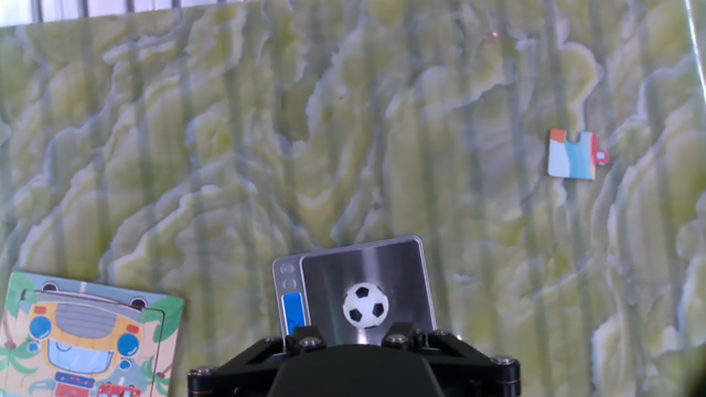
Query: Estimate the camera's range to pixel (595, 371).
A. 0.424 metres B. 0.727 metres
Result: A. 0.424 metres
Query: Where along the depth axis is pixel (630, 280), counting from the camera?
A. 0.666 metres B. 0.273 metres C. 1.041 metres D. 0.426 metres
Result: D. 0.426 metres
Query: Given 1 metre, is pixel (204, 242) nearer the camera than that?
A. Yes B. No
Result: A. Yes
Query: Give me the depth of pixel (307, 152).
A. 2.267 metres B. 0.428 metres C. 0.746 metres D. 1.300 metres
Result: B. 0.428 metres
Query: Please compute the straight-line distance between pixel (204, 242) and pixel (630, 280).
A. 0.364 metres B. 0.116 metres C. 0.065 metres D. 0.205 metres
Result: A. 0.364 metres
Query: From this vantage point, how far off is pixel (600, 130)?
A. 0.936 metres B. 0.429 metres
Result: B. 0.429 metres
